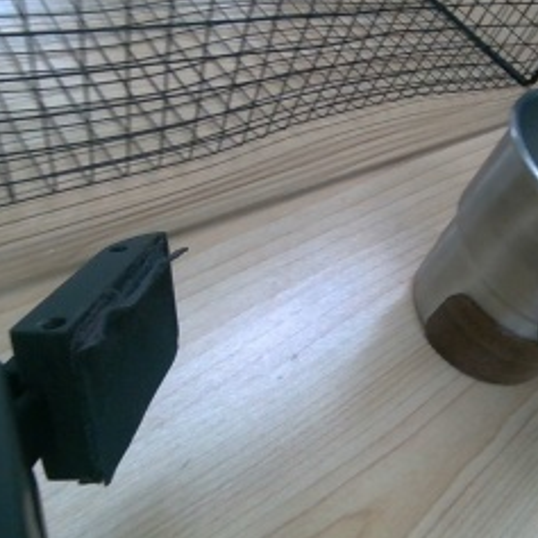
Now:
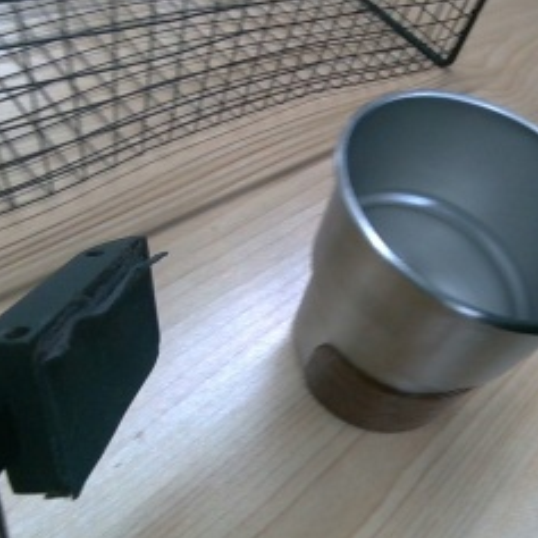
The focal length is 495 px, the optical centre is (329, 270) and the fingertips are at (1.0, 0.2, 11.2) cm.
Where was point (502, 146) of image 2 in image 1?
out of view
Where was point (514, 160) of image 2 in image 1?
out of view
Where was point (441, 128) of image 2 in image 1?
out of view
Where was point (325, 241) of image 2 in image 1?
[487, 198]
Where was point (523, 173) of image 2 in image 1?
out of view
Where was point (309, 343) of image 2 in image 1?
[439, 296]
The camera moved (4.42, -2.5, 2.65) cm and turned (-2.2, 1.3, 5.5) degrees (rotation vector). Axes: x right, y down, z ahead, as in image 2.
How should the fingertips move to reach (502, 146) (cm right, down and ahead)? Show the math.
In image 1: out of view, so can't triangulate
Depth by eye ≈ 15.4 cm
Right of the camera = (x − centre x) × depth ÷ focal length = (502 − 329) × 15.4 ÷ 495 = 5.4 cm
Down from the camera = (y − centre y) × depth ÷ focal length = (146 − 270) × 15.4 ÷ 495 = -3.9 cm
Offset = (right, down, depth) − fingertips = (5.4, -3.9, 15.4) − (1.0, 0.2, 11.2) = (4.4, -4.1, 4.2) cm
Is that point where the fingertips would close? no
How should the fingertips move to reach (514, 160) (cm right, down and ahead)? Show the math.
In image 1: out of view, so can't triangulate
Depth by eye ≈ 15.4 cm
Right of the camera = (x − centre x) × depth ÷ focal length = (514 − 329) × 15.4 ÷ 495 = 5.8 cm
Down from the camera = (y − centre y) × depth ÷ focal length = (160 − 270) × 15.4 ÷ 495 = -3.4 cm
Offset = (right, down, depth) − fingertips = (5.8, -3.4, 15.4) − (1.0, 0.2, 11.2) = (4.8, -3.6, 4.2) cm
Is that point where the fingertips would close? no
